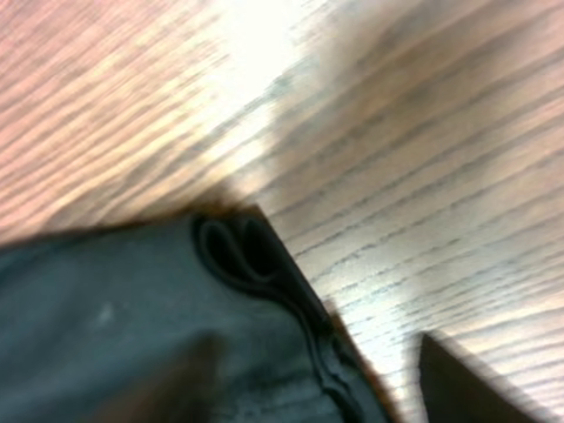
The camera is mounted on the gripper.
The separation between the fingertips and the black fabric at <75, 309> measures 13.0 centimeters.
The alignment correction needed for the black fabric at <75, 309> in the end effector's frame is 10.8 centimeters left and 3.9 centimeters down.
